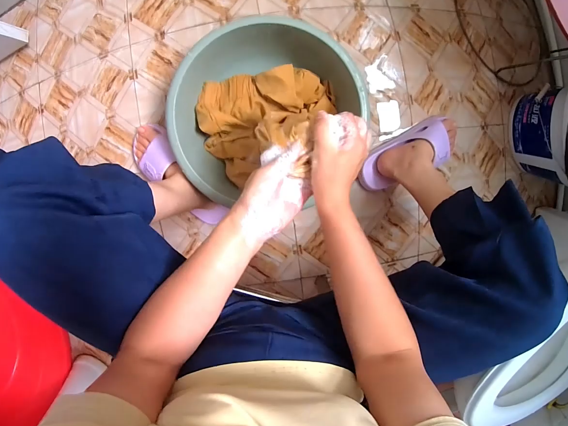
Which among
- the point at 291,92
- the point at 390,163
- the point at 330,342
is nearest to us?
the point at 330,342

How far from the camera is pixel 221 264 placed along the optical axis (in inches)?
13.34

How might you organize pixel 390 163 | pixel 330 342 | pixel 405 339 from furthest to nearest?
1. pixel 390 163
2. pixel 330 342
3. pixel 405 339

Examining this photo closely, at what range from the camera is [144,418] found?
179 millimetres

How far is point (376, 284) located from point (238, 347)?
17.7 cm

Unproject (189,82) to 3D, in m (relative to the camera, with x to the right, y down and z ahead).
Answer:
(-0.163, -0.227, 0.463)

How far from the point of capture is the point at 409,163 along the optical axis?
1.781 feet

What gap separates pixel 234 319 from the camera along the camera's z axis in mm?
382

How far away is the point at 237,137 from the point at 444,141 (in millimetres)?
440

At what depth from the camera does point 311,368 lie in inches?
12.42

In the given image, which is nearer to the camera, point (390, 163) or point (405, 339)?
point (405, 339)

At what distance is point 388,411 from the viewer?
244 millimetres

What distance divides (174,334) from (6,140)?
31.82 inches

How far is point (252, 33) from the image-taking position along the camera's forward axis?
454mm

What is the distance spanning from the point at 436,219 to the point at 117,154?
2.203ft

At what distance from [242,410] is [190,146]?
0.443 metres

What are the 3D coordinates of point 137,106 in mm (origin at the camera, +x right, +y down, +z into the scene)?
(-324, -236, 573)

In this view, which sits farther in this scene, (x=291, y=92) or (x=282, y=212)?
(x=291, y=92)

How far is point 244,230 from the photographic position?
34.5 cm

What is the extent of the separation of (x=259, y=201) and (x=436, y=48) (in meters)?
0.592

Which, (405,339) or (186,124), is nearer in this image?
(405,339)

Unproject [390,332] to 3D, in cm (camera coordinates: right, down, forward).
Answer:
(12.9, 14.3, 32.0)

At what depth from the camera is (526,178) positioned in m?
0.665
